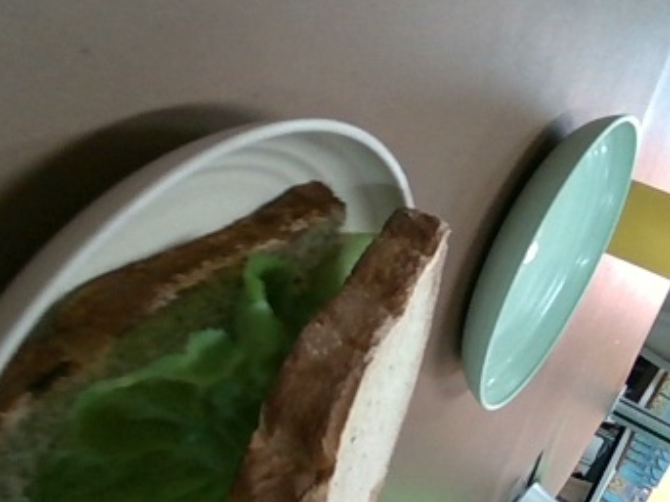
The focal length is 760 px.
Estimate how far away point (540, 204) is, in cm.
39.3
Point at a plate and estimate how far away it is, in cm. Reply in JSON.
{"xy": [577, 206], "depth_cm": 51.0}
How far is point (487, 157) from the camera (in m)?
0.36
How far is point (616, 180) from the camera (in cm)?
51.4
